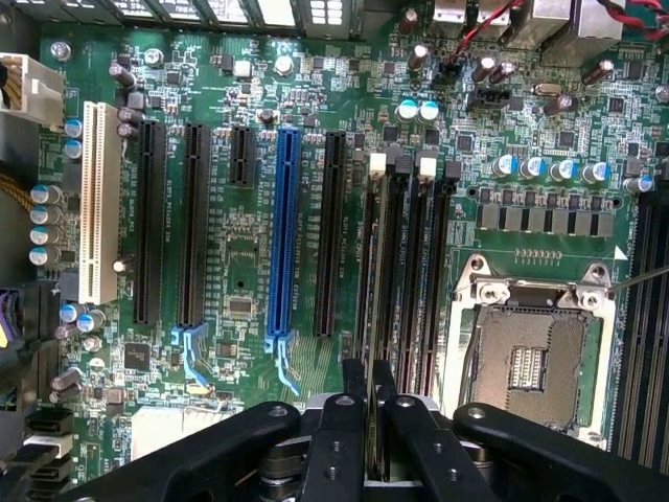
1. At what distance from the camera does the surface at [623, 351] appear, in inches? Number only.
7.5
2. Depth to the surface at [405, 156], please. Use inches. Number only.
7.3
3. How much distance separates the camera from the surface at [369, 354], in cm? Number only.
18.7
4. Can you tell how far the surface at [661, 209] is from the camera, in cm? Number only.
17.9
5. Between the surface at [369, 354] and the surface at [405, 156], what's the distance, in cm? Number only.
9.1
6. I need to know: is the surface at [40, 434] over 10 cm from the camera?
yes
